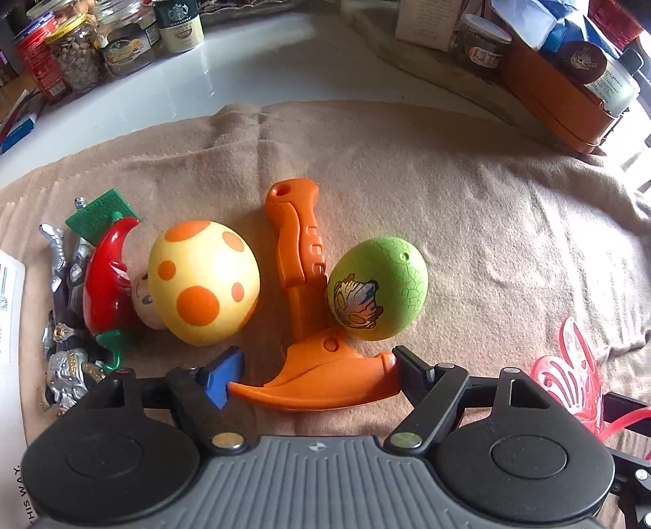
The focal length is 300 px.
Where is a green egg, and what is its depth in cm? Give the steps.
Location: (376, 291)
Edge pixels: (345, 254), (412, 320)
Apparent size = sqrt((412 - 345)^2 + (320 - 254)^2) = 94 px
Physical size: about 4.0 cm
Distance = focal length * physical size / apparent size = 300 * 4.0 / 94 = 12.8 cm
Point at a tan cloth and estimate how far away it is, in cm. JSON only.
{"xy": [525, 236], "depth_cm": 19.8}
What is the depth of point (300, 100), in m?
0.24
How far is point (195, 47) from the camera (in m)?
0.28
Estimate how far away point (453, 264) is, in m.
0.19
